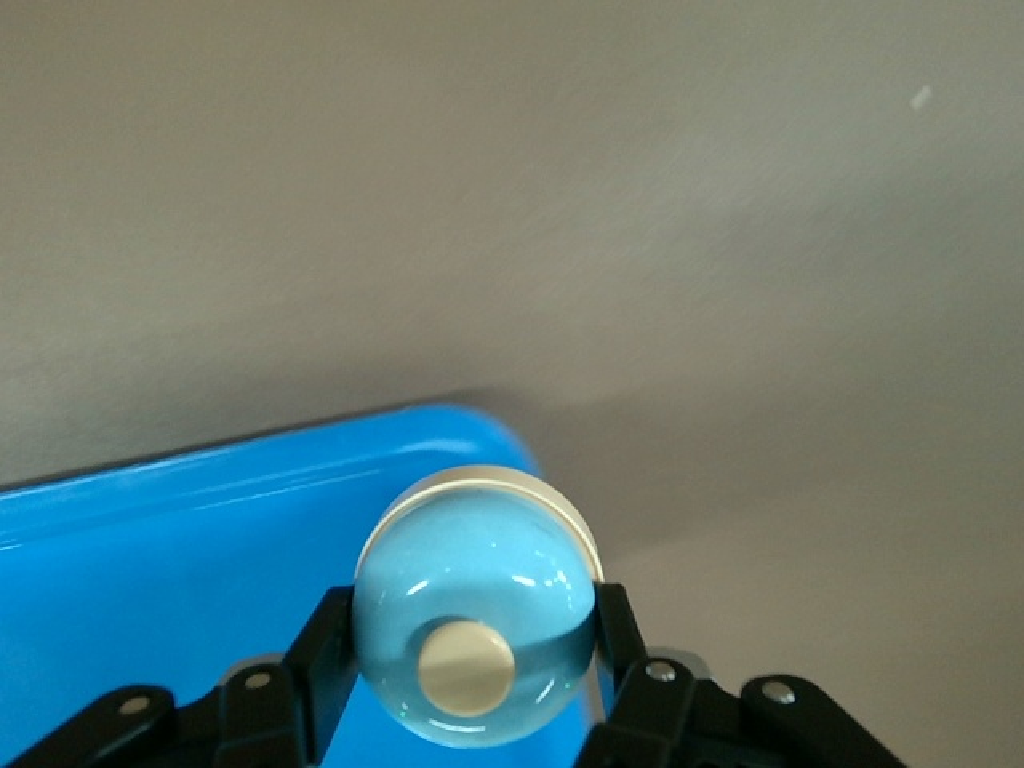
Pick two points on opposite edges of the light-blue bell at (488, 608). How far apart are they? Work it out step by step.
Physical span ≈ 5.4 cm
Edges: (354, 594), (594, 619)
Span in the image = √((594 - 354)² + (619 - 594)²) = 241 px
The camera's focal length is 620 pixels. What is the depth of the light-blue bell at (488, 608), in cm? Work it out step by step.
Distance = focal length × physical span / span in the image = 620 × 5.4 / 241 = 13.9 cm
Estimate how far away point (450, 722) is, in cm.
13.1
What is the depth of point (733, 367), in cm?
24.2
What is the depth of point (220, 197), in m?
0.223
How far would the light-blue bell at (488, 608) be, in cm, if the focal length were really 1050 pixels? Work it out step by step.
Distance = focal length × physical span / span in the image = 1050 × 5.4 / 241 = 23.5 cm
